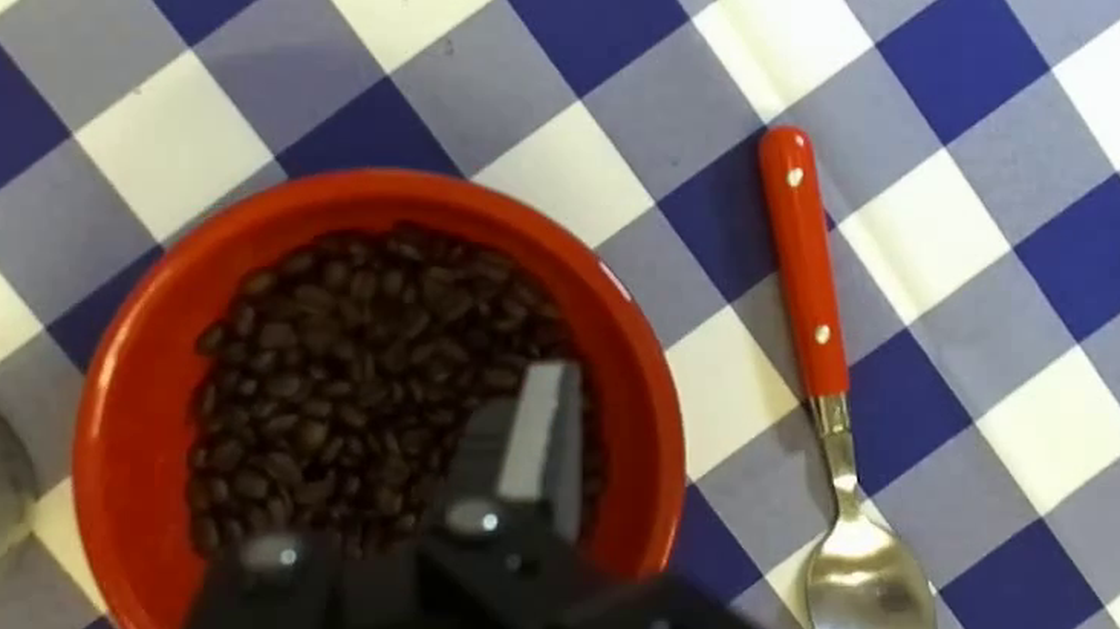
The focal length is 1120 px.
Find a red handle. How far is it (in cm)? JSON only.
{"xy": [787, 161], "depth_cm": 35.0}
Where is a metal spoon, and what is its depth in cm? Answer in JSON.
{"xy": [869, 594], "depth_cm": 36.9}
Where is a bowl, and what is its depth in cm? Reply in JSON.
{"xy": [149, 368], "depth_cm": 29.6}
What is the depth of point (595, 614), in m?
0.094
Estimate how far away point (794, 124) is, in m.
0.361
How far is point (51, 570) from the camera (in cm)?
34.9
